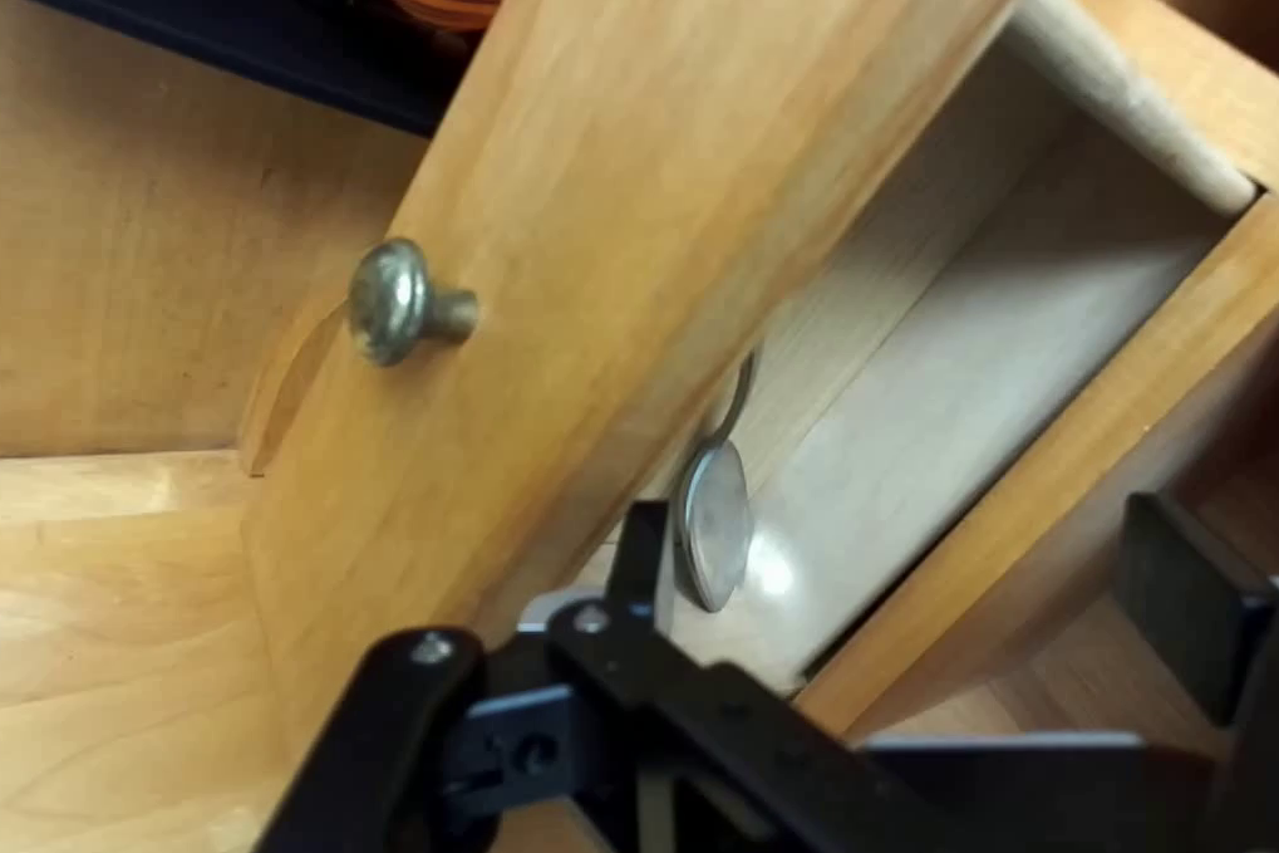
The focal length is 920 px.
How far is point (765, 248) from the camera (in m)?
0.119
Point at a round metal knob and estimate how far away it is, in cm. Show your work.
Location: (403, 310)
Edges: (365, 357), (429, 281)
Size in the image = sqrt((429 - 365)**2 + (357 - 281)**2) = 99 px
Real size ~ 1.6 cm
Depth = focal length * real size / size in the image = 920 * 1.6 / 99 = 14.9 cm
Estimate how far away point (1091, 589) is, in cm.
33.8
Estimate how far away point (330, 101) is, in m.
0.255
